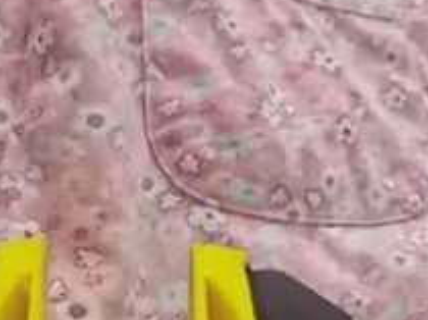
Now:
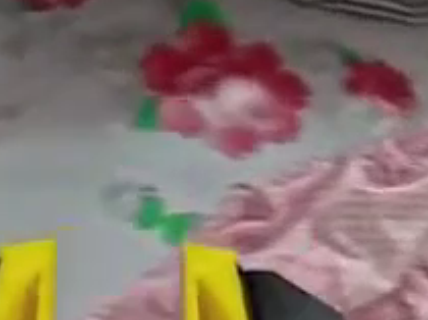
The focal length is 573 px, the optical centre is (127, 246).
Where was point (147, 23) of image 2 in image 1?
out of view
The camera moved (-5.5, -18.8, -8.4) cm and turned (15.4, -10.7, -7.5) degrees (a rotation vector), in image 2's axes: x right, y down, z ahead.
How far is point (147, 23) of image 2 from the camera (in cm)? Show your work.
Match in image 1: out of view, so can't triangulate
Estimated depth: about 43.9 cm
